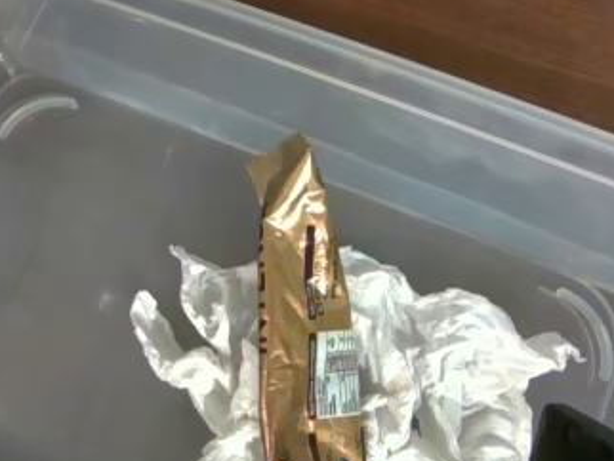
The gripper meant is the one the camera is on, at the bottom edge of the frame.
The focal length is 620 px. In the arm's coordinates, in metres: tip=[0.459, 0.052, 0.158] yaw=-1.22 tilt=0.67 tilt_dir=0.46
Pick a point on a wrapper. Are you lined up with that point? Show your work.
Wrapper: pixel (298, 317)
Spot straight below the gripper: (264, 393)
Error right in the image ~ 0.012 m
Error up in the image ~ 0.026 m
Image right, in the arm's axes = (cos(yaw), sin(yaw)) = (cos(-1.22), sin(-1.22)) = (0.344, -0.939)
Image up, in the arm's axes = (-sin(yaw), cos(yaw)) = (0.939, 0.344)
Move = error right * image right + error up * image up = 0.012 * (0.344, -0.939) + 0.026 * (0.939, 0.344) = (0.029, -0.002) m
Target = tip + move = (0.459, 0.052) + (0.029, -0.002) = (0.488, 0.050) m
Distance to move = sqrt(0.029**2 + (-0.002)**2) = 0.029 m
Lined up (within 0.02 m)? 0.029 >= 0.02, so no
